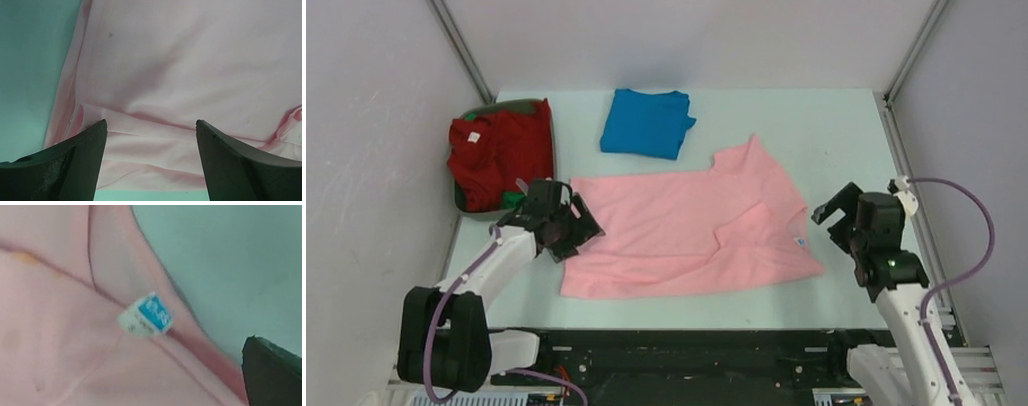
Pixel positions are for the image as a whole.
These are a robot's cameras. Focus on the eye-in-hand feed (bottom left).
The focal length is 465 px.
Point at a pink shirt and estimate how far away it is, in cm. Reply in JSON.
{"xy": [24, 362], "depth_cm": 33.0}
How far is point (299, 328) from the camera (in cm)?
24.5
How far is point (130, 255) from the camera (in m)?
0.287
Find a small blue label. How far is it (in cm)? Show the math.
Pixel: (148, 314)
Edges: (128, 332), (166, 306)
Apparent span = sqrt((166 - 128)**2 + (332 - 306)**2) = 46 px
Actual span ~ 2.9 cm
Distance = focal length * actual span / apparent span = 465 * 2.9 / 46 = 29.3 cm
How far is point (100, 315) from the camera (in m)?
0.296
